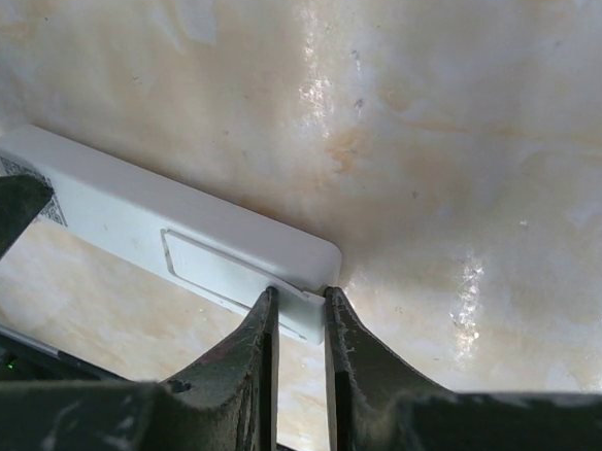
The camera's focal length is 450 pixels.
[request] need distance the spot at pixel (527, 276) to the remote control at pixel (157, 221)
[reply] 0.118 meters.
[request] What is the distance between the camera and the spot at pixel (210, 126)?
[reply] 0.146 meters.
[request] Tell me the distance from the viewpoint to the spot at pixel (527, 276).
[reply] 0.123 meters.
